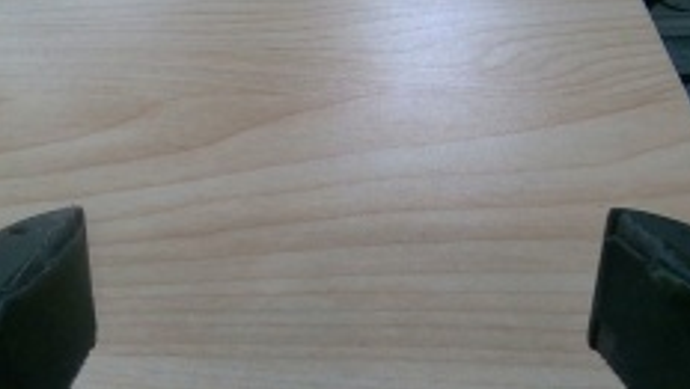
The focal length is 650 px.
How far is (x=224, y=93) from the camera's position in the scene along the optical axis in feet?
0.628

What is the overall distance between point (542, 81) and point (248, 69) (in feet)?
0.284

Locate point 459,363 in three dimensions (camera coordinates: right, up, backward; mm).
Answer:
(22, -34, -129)

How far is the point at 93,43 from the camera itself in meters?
0.213

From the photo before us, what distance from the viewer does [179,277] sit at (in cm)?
14.5

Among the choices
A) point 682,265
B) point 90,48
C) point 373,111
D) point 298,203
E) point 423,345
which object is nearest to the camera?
point 682,265

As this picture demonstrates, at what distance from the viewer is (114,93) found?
194 millimetres

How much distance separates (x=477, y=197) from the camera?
16.0cm

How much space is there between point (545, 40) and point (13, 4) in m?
0.189

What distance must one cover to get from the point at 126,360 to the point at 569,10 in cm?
17.1

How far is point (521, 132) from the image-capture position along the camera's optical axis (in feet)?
0.575

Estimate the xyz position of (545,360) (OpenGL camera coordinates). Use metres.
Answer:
(0.039, -0.033, -0.129)

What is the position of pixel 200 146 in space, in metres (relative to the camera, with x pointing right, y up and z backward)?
(-0.040, 0.013, -0.175)

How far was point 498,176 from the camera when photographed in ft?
0.539

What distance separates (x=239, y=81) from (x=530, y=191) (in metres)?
0.091

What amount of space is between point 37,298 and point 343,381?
6.9 cm

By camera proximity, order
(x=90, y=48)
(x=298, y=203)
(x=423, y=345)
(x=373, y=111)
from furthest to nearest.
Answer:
(x=90, y=48)
(x=373, y=111)
(x=298, y=203)
(x=423, y=345)

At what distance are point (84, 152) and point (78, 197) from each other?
1.7 cm

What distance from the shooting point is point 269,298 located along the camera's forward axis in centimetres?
14.1

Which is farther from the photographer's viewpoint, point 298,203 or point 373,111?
point 373,111

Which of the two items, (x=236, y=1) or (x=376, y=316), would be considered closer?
(x=376, y=316)

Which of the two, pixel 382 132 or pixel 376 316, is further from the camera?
pixel 382 132

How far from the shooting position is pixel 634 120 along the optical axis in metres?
0.177
